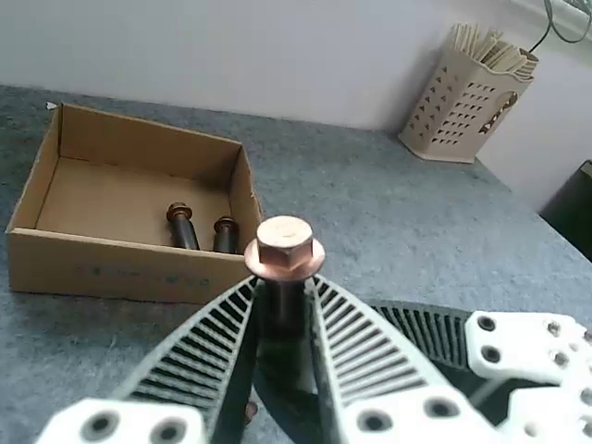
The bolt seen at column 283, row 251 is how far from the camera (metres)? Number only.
0.102
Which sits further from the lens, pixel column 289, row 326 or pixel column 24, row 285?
pixel column 24, row 285
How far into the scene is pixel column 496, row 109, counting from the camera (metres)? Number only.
0.646
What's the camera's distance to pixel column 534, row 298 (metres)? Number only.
0.485
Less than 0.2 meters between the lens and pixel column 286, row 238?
yep
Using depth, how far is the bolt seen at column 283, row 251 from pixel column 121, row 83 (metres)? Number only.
0.428
